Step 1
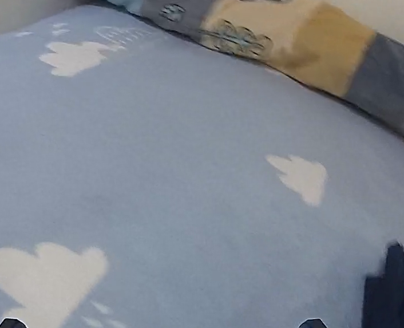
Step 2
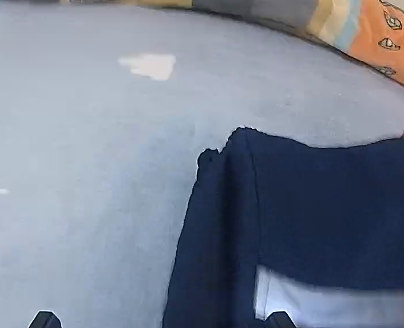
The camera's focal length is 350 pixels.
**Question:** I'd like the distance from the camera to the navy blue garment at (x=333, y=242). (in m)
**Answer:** The camera is separated from the navy blue garment at (x=333, y=242) by 0.176 m.

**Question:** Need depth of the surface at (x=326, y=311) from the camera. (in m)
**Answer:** Relative to the camera, the surface at (x=326, y=311) sits at a depth of 0.150 m.

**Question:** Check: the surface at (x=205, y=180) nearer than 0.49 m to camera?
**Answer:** yes

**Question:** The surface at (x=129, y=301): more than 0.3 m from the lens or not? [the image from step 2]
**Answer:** no

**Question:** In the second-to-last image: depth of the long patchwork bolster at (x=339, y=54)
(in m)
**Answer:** The long patchwork bolster at (x=339, y=54) appears at a camera distance of 0.549 m.

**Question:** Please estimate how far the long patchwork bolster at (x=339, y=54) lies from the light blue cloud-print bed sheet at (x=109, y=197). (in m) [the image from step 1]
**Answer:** The real-world distance between the long patchwork bolster at (x=339, y=54) and the light blue cloud-print bed sheet at (x=109, y=197) is approximately 0.454 m.

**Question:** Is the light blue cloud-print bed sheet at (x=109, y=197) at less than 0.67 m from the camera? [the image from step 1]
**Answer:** yes

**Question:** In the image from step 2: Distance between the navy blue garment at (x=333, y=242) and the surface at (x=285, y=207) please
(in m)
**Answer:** The segment joining the navy blue garment at (x=333, y=242) and the surface at (x=285, y=207) has a length of 0.032 m.

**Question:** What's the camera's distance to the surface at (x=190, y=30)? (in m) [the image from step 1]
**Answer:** From the lens, the surface at (x=190, y=30) is about 0.628 m away.

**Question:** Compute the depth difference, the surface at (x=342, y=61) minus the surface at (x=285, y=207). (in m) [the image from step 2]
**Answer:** The depth of the surface at (x=342, y=61) exceeds that of the surface at (x=285, y=207) by 0.424 m.

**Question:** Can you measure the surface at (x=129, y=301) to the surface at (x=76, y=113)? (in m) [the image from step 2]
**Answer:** The vector from the surface at (x=129, y=301) to the surface at (x=76, y=113) has a length of 0.206 m.

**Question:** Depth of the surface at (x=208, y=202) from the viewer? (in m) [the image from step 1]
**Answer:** The surface at (x=208, y=202) sits 0.330 m from the camera.

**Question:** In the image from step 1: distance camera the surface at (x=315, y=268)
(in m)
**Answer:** The surface at (x=315, y=268) sits 0.298 m from the camera.

